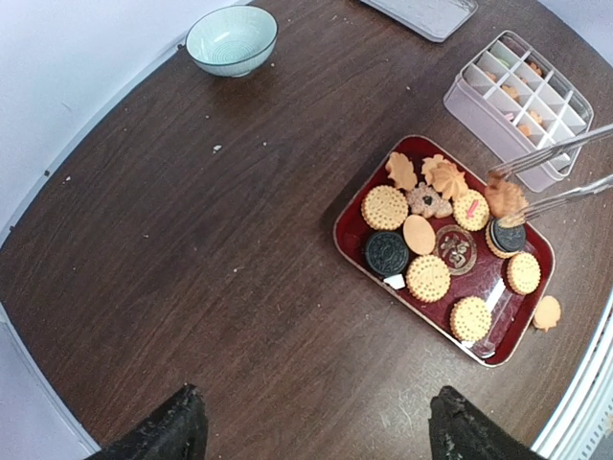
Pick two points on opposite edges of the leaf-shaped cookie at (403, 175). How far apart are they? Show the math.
Real span ≈ 4.0 cm
Endpoints: (390, 157), (413, 187)
Span in the image = √((413 − 390)² + (187 − 157)²) = 38 px
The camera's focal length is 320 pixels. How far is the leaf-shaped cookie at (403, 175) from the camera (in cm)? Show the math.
Depth = focal length × real span / span in the image = 320 × 4.0 / 38 = 33.7 cm
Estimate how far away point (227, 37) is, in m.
0.352
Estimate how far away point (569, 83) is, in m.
0.335
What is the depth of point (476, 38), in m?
0.411
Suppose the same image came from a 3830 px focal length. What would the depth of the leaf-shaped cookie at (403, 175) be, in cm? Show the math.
Depth = focal length × real span / span in the image = 3830 × 4.0 / 38 = 403.2 cm
